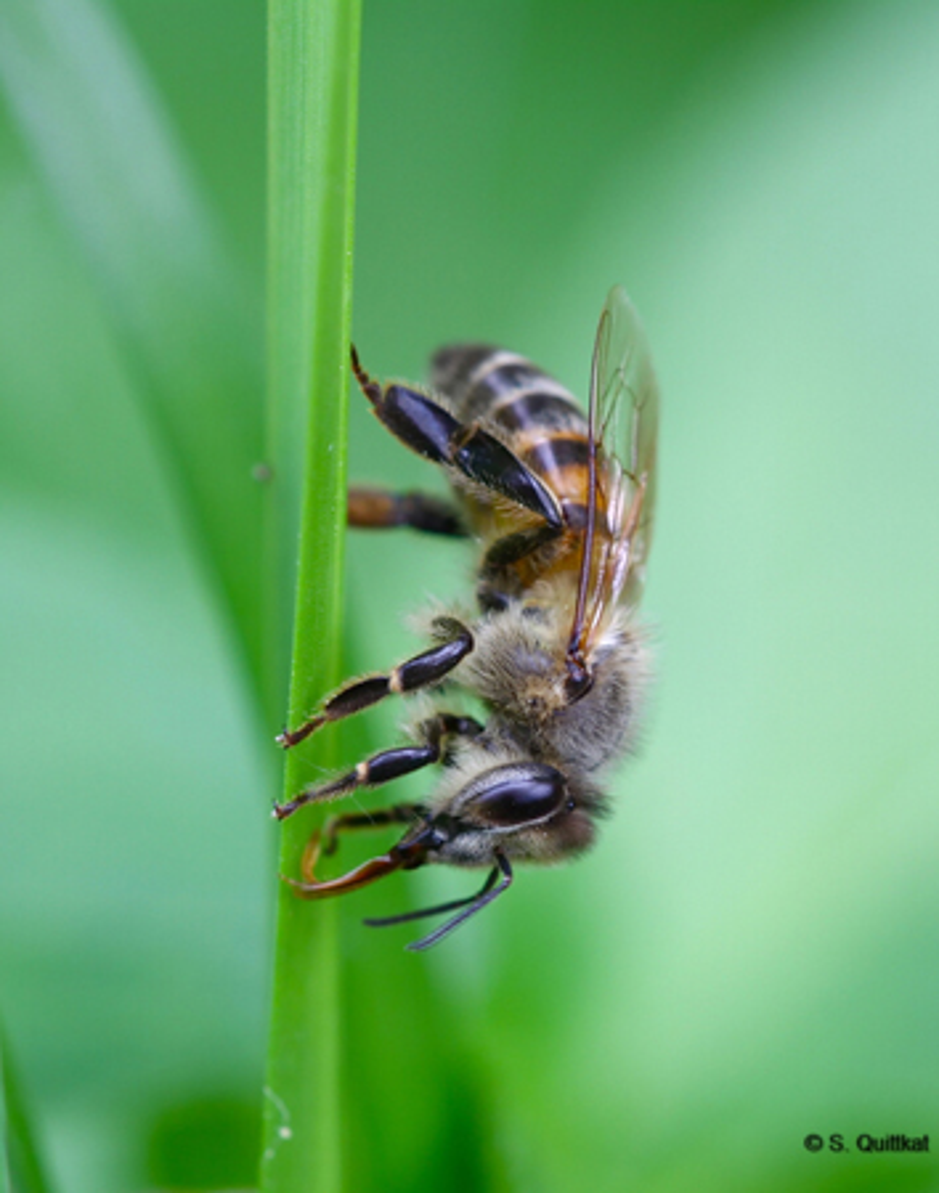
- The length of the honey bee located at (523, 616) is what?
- 1.5 centimetres.
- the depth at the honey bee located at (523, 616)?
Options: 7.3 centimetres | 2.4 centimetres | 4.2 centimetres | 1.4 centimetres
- 4.2 centimetres
